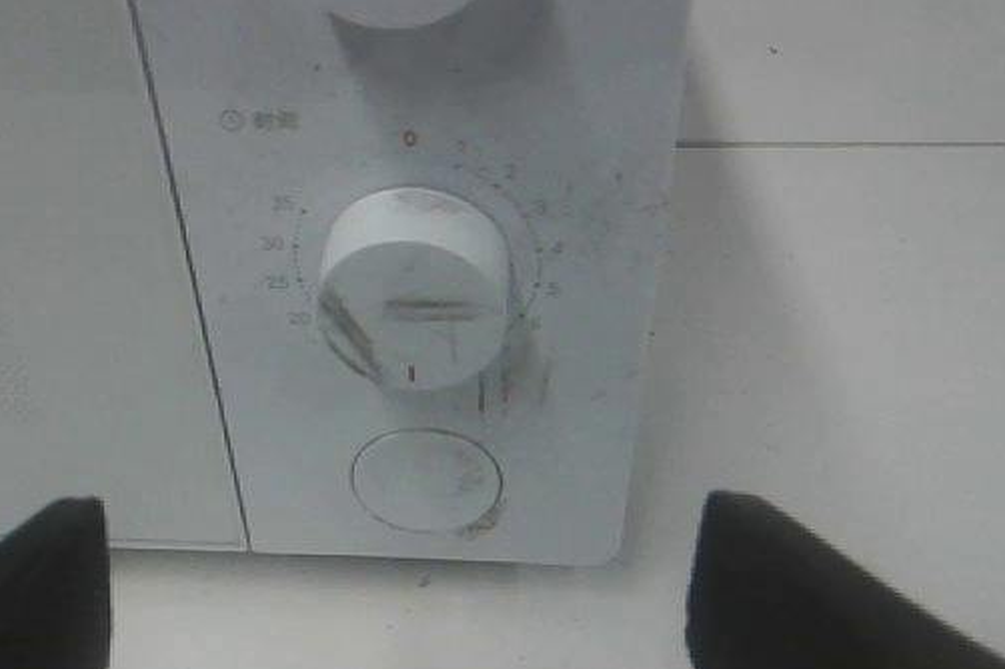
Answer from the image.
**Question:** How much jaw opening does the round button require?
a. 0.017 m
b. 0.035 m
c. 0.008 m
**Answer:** b

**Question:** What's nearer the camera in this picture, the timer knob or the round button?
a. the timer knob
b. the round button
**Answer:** a

